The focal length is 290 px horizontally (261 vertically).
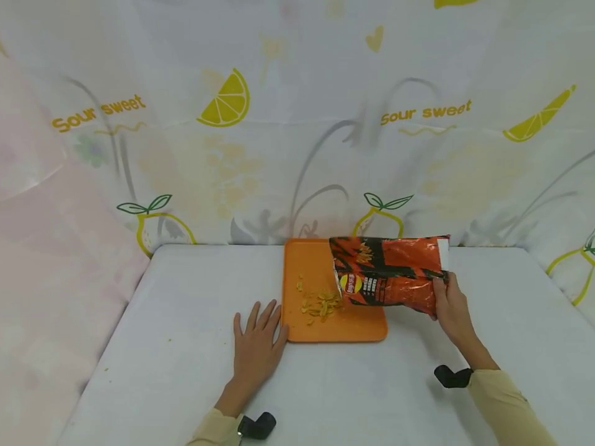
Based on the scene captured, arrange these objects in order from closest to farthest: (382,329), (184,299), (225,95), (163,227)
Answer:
(225,95) < (382,329) < (184,299) < (163,227)

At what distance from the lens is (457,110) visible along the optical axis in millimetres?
502

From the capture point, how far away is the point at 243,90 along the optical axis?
496mm

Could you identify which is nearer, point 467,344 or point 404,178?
point 467,344

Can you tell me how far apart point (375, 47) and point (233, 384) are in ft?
2.019

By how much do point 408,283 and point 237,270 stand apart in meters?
0.380

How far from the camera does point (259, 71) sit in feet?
1.551

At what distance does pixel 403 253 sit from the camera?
1.726 ft

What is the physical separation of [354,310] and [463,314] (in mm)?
208

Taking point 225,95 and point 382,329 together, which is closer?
point 225,95

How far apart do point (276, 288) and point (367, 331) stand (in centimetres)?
21.4

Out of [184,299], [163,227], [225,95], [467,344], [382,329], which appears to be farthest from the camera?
[163,227]

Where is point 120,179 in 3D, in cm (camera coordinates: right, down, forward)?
(-35.3, -9.7, 60.8)

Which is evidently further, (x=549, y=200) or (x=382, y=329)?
(x=549, y=200)

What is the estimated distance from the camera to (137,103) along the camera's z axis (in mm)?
479

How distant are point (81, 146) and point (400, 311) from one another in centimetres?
68.7

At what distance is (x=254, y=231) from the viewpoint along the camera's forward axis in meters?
0.733

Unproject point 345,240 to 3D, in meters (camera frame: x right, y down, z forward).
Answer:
(0.093, 0.038, 0.556)

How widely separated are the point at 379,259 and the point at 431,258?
92 millimetres

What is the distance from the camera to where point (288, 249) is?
2.397 feet

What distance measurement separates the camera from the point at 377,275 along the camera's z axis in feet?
1.850

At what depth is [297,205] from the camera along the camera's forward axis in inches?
26.68

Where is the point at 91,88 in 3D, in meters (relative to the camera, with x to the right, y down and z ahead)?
(-0.322, -0.235, 0.481)
